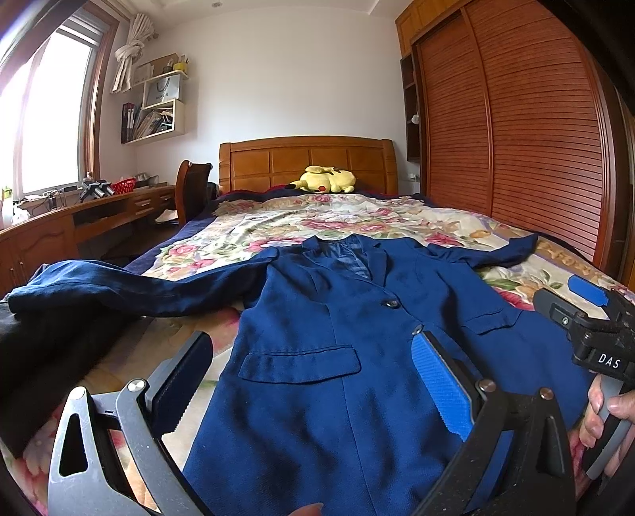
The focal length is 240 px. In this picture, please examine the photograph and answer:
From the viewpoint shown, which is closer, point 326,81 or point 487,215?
point 487,215

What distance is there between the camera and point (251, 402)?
17.6cm

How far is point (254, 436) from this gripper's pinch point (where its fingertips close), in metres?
0.096

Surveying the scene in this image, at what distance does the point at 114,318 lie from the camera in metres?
0.246

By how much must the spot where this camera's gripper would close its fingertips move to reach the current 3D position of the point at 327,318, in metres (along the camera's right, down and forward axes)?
(0.019, 0.025, 0.155)

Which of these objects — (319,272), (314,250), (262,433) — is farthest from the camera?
(314,250)

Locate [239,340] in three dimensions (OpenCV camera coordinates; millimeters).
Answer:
(-76, 76, 244)

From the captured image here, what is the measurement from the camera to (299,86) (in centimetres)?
145.8

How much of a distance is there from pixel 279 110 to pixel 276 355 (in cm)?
179.5

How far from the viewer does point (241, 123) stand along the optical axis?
5.022ft

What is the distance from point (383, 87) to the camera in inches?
58.62

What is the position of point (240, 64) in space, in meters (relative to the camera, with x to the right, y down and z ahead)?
(-0.542, -1.551, 1.338)

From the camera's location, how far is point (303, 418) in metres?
0.164

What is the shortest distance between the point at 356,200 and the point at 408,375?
4.224 ft

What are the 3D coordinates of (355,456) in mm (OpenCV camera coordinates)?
(30, 130, 131)

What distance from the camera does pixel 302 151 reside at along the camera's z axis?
1593 millimetres

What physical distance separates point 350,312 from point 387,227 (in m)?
0.592

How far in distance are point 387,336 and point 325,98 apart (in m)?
1.832

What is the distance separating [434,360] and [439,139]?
1565 mm

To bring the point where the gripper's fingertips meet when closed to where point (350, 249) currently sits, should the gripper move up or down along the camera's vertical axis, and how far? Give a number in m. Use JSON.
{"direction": "up", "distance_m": 0.076}

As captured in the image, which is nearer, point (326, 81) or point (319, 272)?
point (319, 272)

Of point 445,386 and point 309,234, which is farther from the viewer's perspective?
point 309,234

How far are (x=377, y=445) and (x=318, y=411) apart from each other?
5.5 centimetres

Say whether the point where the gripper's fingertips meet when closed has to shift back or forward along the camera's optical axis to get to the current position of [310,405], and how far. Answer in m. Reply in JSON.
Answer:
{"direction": "forward", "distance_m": 0.047}

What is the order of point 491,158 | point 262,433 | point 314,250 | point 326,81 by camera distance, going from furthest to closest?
point 326,81 → point 491,158 → point 314,250 → point 262,433

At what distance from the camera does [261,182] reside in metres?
1.614

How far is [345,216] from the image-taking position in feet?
3.322
